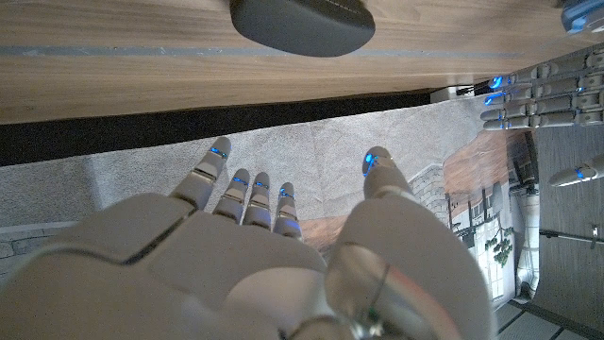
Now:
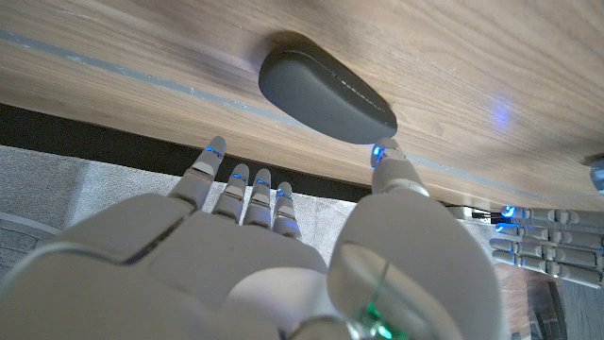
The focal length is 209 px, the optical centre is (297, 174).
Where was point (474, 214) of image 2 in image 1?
[458, 92]
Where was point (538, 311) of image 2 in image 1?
[515, 159]
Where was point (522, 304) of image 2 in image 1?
[502, 158]
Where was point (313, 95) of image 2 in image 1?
[289, 19]
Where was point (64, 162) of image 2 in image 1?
[67, 164]
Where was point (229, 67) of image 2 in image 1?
[194, 12]
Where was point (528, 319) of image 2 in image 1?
[507, 169]
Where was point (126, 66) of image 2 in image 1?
[87, 45]
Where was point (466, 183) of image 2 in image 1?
[448, 62]
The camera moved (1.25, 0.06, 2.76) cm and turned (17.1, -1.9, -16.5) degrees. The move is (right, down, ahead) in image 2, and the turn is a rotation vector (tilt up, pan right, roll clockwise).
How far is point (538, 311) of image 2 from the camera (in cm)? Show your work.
Match in image 1: (515, 159)
Lens distortion: small, but non-square pixels can throw off triangulation
Estimated depth ≈ 75.2 cm
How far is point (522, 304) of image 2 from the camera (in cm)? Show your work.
Match in image 1: (502, 158)
Lens distortion: small, but non-square pixels can throw off triangulation
Estimated depth ≈ 72.0 cm
